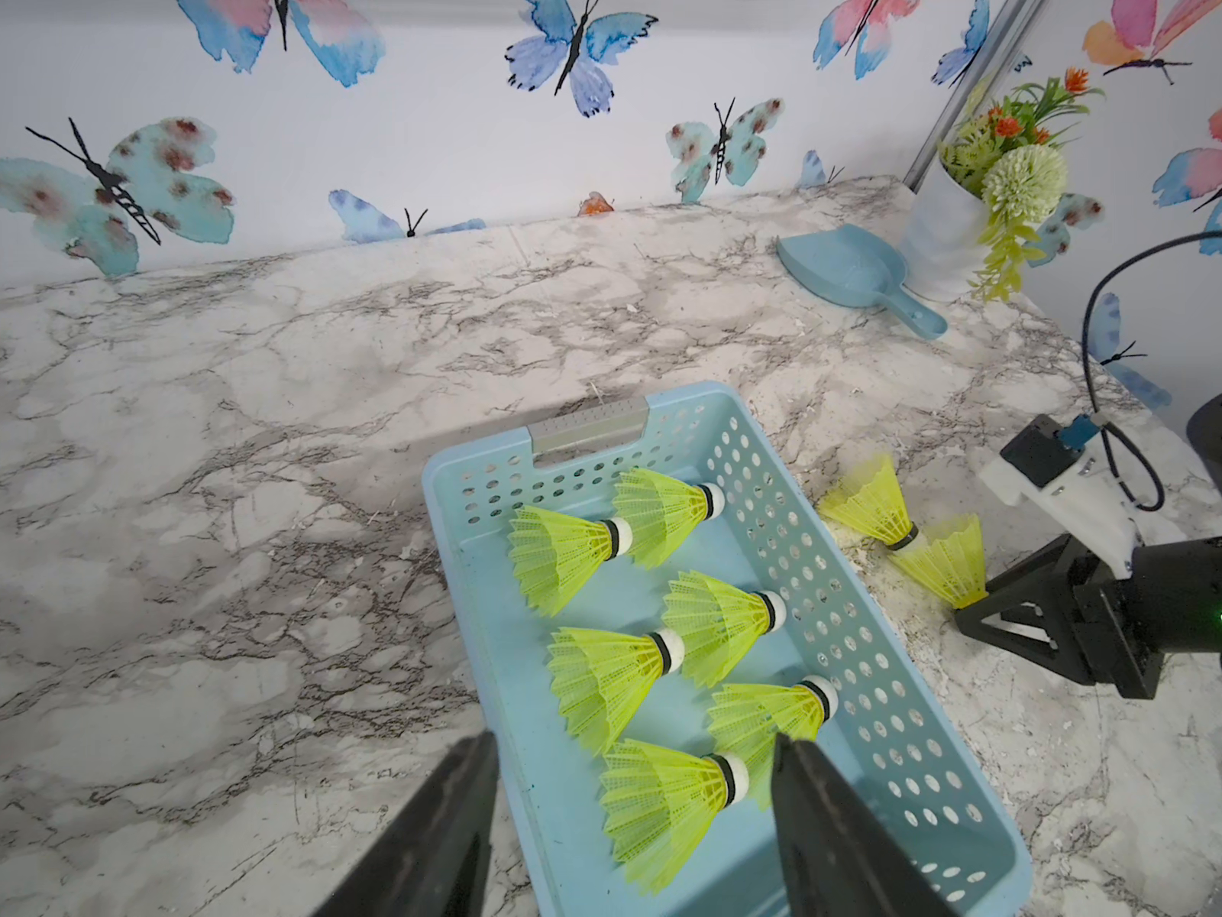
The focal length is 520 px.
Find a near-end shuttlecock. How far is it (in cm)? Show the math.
Pixel: (606, 666)
Endpoints: (559, 630), (642, 701)
Apparent span = √((642 - 559)² + (701 - 630)²) = 109 px
Real span ≈ 6.0 cm
Distance = focal length × real span / apparent span = 520 × 6.0 / 109 = 28.6 cm
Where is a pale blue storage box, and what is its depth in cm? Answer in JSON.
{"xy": [687, 431], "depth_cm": 36.6}
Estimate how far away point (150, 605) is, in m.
0.30
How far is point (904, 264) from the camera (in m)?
0.58
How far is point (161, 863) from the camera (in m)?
0.24
